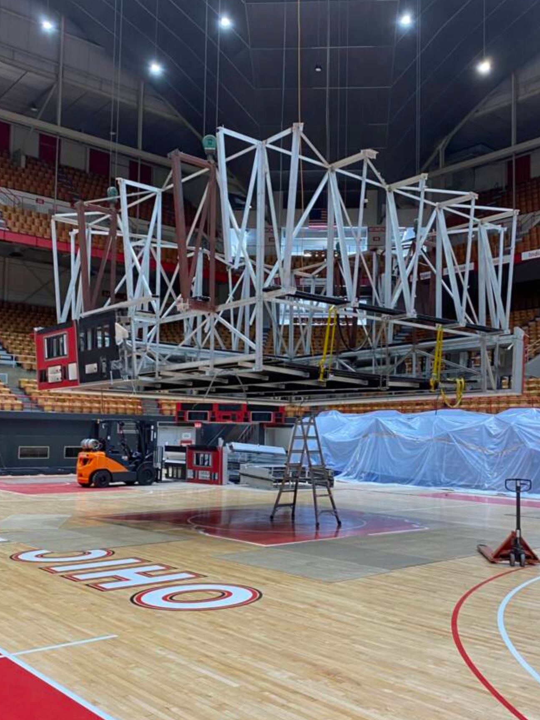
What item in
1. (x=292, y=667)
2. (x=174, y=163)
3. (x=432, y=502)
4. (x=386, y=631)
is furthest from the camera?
(x=432, y=502)

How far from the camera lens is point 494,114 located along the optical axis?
108 ft

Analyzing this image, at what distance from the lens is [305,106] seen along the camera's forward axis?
28193mm

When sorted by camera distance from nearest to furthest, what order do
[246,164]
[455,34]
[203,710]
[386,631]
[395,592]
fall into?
[203,710] < [386,631] < [395,592] < [455,34] < [246,164]

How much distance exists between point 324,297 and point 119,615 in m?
4.50

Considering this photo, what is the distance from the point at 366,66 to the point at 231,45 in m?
4.90

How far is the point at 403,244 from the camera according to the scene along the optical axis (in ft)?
44.2

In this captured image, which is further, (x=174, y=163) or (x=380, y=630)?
(x=174, y=163)

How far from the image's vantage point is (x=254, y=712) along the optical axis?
3.88 m

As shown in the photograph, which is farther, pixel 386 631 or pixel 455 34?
pixel 455 34

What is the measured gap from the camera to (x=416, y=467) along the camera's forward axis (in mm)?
23200

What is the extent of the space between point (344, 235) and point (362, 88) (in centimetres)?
1946

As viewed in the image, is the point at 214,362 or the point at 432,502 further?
the point at 432,502

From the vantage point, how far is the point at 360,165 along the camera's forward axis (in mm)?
32023

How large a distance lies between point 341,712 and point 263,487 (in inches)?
699

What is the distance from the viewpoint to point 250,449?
24.6 m

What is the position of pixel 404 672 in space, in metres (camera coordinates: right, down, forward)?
(0.92, 2.15, 4.65)

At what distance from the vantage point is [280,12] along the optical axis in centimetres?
2291

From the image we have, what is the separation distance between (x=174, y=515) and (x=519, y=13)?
21.1 meters

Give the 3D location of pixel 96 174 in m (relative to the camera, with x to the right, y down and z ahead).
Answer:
(-9.22, -9.84, 37.19)

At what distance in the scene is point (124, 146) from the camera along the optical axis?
112 feet

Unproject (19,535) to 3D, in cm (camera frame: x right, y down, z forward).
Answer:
(-392, 276, 1075)

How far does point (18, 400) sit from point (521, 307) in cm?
2456
